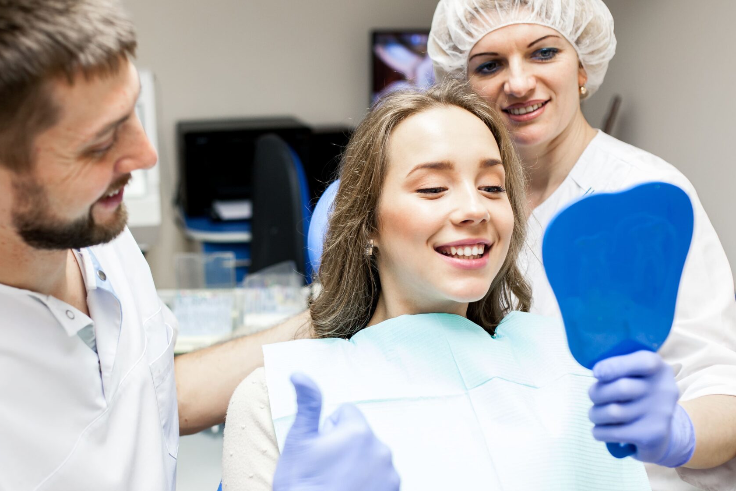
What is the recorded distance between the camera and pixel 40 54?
0.83m

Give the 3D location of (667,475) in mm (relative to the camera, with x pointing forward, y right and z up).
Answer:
(1408, 488, -375)

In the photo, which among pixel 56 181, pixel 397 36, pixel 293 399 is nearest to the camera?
pixel 56 181

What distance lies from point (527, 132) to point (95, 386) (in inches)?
35.5

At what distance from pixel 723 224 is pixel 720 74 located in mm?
418

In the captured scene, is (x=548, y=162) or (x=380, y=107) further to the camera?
(x=548, y=162)

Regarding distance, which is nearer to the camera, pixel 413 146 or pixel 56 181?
pixel 56 181

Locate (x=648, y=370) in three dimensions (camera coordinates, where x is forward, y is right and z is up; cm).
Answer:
(98, 32, -14)

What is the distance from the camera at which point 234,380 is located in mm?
1413

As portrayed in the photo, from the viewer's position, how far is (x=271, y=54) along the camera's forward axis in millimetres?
3736

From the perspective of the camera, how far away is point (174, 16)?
3.58m

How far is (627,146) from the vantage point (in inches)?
64.5

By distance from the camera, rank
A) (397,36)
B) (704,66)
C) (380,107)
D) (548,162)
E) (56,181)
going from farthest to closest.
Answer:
(397,36) > (704,66) > (548,162) > (380,107) > (56,181)

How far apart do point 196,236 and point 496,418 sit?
2.34m

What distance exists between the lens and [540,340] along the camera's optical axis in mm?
1288

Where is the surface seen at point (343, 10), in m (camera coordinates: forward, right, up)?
(3.77, -0.11, 1.04)

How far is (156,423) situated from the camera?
115 centimetres

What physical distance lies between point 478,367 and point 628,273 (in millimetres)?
314

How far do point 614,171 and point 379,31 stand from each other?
2299 millimetres

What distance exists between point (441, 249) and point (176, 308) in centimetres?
111

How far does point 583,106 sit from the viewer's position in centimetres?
349

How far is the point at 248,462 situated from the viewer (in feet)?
3.63

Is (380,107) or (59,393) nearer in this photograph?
(59,393)
